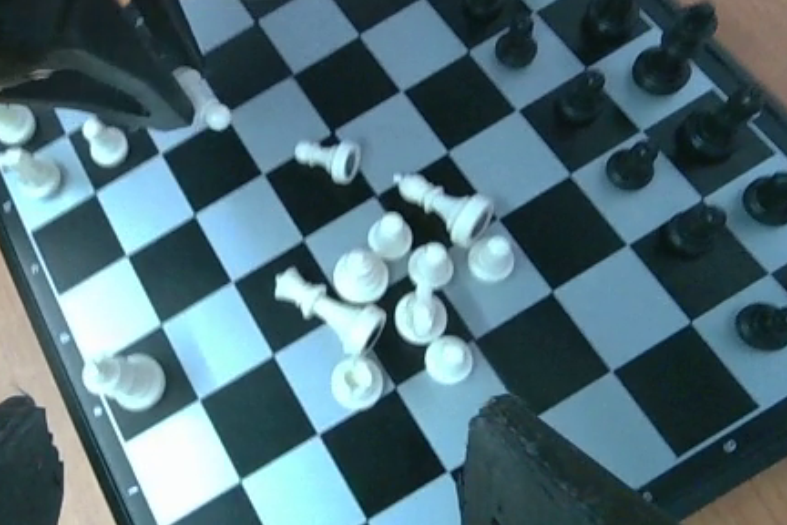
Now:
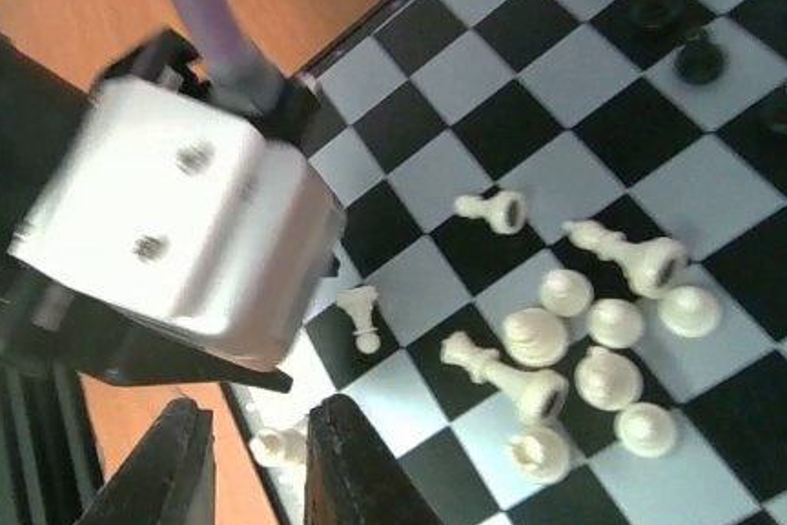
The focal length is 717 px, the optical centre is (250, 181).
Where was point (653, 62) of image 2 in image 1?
[477, 43]
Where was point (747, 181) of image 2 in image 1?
[542, 154]
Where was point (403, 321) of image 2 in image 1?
[235, 256]
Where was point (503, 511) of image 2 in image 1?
[318, 434]
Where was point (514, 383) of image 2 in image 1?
[341, 317]
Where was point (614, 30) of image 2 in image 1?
[448, 9]
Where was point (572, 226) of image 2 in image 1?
[401, 179]
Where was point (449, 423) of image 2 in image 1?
[273, 355]
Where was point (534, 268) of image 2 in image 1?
[363, 214]
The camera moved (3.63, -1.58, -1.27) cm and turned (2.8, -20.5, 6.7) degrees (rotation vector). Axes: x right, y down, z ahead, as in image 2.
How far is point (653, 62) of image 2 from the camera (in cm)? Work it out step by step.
In image 1: (477, 43)
Lens distortion: small
Without the rotation = (477, 43) rotated by (-2.8, 20.5, -6.7) degrees = (785, 8)
Disparity in x = 785 − 653 = 132 px
Pixels from centre = 785 − 250 = 535 px
Depth = (focal length × move right − pixels from centre × move ahead) ÷ disparity = (717 × 3.63 − 535 × (-1.27)) ÷ 132 = (2602.71 − (-679.45)) ÷ 132 = 3282.16 ÷ 132 = 24.9 cm
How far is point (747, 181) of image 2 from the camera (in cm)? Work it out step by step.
In image 1: (542, 154)
Lens distortion: small
Without the rotation = (542, 154) rotated by (-2.8, 20.5, -6.7) degrees = (904, 127)
Disparity in x = 904 − 747 = 157 px
Pixels from centre = 904 − 250 = 654 px
Depth = (focal length × move right − pixels from centre × move ahead) ÷ disparity = (717 × 3.63 − 654 × (-1.27)) ÷ 157 = (2602.71 − (-830.58)) ÷ 157 = 3433.29 ÷ 157 = 21.9 cm
